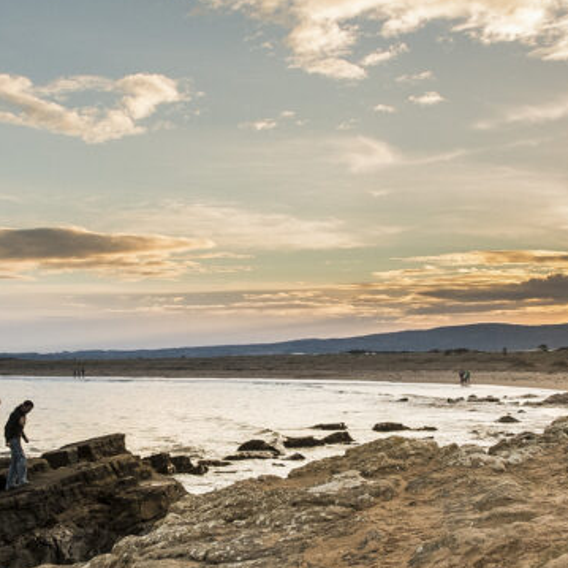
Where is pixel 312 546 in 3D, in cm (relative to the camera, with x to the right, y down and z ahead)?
(44, 375, 956)

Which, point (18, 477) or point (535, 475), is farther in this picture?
point (18, 477)

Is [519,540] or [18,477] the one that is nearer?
[519,540]

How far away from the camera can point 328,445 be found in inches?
1221

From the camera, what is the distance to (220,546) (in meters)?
9.96

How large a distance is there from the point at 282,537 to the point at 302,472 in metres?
5.09

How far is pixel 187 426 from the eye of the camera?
139 ft

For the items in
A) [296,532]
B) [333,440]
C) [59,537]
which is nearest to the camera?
[296,532]

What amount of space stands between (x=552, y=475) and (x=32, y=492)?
1278 centimetres

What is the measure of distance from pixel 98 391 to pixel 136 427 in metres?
41.5

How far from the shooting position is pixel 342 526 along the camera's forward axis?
33.3ft

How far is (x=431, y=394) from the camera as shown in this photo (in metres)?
61.7

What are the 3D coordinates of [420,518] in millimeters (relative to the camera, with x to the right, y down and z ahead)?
(2126, 3595, 10081)

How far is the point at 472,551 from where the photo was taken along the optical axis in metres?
7.30

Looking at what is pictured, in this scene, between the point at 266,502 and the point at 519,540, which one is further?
the point at 266,502

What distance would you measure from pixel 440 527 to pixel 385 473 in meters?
4.19

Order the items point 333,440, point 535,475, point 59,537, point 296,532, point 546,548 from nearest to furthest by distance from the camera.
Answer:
point 546,548, point 296,532, point 535,475, point 59,537, point 333,440

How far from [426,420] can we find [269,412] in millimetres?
15396

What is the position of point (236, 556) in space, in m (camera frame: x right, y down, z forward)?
(-0.64, 3.84, 9.55)

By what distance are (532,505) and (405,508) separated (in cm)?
234

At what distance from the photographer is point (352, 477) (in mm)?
12639

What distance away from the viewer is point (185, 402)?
62.1 meters

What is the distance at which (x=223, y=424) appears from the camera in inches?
1666
